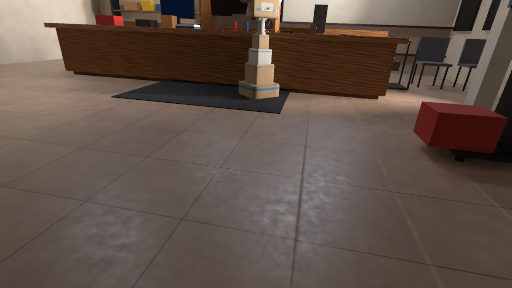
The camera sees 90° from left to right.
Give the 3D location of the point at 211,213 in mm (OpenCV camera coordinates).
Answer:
(-246, 384, 1430)

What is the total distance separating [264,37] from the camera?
12.021 ft

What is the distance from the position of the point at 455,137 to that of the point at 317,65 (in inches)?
95.31

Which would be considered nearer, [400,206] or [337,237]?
[337,237]

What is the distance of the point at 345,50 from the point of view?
3950 mm

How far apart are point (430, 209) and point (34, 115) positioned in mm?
3753

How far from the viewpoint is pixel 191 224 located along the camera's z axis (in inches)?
52.87

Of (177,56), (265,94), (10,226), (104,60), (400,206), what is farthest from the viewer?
(104,60)

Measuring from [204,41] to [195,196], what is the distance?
11.424 feet

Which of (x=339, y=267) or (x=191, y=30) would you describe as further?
(x=191, y=30)

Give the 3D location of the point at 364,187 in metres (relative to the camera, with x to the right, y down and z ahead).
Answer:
(0.729, 0.292, 1.739)

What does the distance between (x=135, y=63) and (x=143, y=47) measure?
35.3cm

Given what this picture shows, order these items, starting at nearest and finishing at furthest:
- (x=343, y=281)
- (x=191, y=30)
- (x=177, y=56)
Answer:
1. (x=343, y=281)
2. (x=191, y=30)
3. (x=177, y=56)

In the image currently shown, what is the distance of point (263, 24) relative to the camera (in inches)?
143.01

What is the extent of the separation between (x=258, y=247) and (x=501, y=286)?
1.02 metres

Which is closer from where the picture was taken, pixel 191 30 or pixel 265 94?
pixel 265 94

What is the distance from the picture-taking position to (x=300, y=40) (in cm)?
403.0

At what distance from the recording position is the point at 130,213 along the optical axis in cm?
140.3

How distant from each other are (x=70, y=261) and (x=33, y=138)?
1725mm

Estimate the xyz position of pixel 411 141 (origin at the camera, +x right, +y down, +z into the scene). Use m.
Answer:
(1.534, -0.025, 2.554)

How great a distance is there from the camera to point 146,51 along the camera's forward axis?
4.63 metres

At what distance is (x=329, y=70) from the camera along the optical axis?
410.6 centimetres

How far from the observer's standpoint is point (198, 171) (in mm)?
1849
